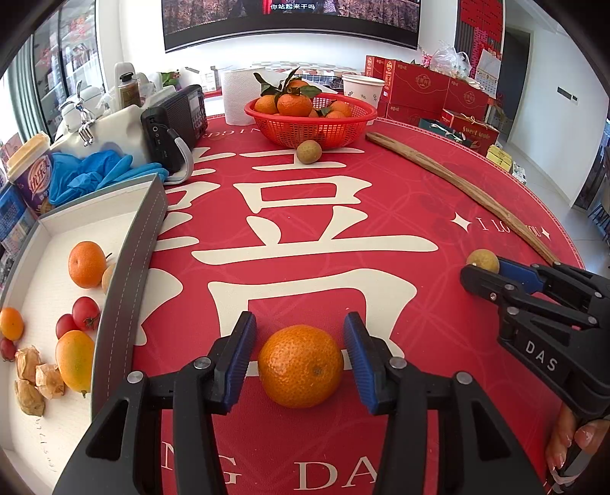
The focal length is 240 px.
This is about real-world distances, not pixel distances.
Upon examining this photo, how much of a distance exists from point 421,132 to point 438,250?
1.050 feet

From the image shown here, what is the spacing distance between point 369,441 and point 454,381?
0.06 meters

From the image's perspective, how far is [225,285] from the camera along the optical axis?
0.475 ft

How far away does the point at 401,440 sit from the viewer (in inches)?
1.68

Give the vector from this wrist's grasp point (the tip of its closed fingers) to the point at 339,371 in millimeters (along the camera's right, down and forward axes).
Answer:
(18, 14, -37)

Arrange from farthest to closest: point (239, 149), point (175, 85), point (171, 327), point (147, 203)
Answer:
point (175, 85), point (239, 149), point (147, 203), point (171, 327)

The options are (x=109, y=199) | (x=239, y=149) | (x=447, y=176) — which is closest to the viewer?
(x=109, y=199)

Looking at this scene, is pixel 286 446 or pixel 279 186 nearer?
pixel 286 446

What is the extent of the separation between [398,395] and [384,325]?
0.07 metres

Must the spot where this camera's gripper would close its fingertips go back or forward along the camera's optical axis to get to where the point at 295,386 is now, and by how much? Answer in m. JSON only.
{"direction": "back", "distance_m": 0.047}

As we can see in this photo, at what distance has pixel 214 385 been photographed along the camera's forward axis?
6.8cm

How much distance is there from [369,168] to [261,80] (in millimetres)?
189

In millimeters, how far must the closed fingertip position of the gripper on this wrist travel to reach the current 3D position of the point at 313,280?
29

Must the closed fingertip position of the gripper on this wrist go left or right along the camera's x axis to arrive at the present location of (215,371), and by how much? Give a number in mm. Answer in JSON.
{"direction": "left", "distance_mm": 30}

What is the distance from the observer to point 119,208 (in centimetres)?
18.1

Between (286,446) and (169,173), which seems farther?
(169,173)

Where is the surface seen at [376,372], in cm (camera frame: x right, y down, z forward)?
(2.7, 3.9, 7.2)

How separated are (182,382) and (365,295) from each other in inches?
4.45

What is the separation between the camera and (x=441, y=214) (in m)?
0.19

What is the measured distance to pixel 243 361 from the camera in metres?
0.09

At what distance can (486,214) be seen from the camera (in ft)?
0.66

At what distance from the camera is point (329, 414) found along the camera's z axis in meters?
0.10

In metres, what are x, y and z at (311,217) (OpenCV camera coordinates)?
(0.010, -0.034, 0.185)

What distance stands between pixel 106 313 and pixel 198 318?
5.7cm

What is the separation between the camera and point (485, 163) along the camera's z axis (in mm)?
300

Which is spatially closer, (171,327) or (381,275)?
(171,327)

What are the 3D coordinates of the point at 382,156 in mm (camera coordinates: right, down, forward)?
(106, -131, 262)
